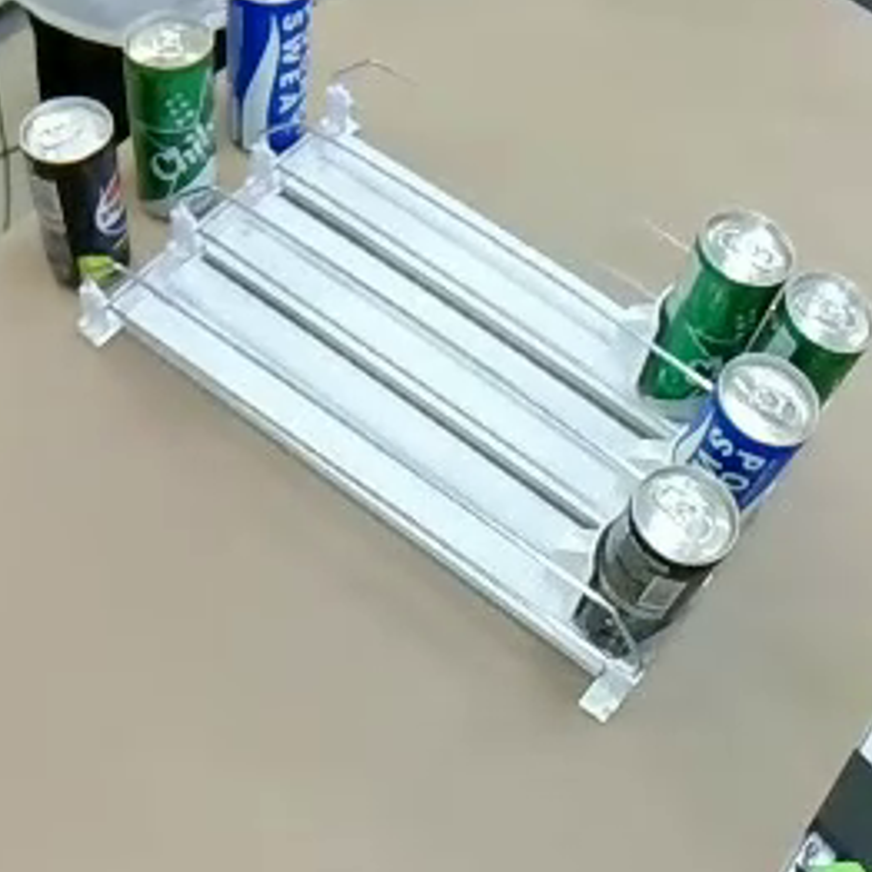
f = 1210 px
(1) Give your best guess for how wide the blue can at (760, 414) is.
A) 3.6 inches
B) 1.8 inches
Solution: B
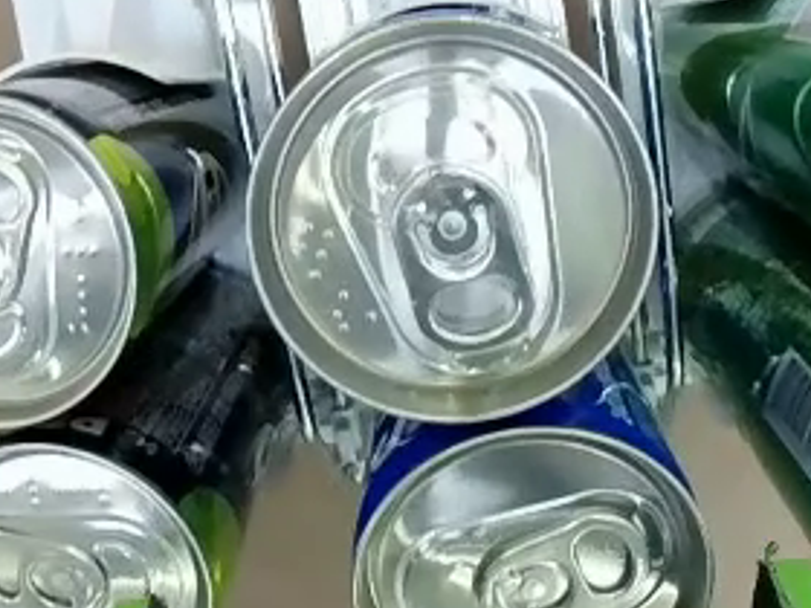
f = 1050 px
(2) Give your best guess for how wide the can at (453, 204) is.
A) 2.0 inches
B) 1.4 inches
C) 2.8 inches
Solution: A
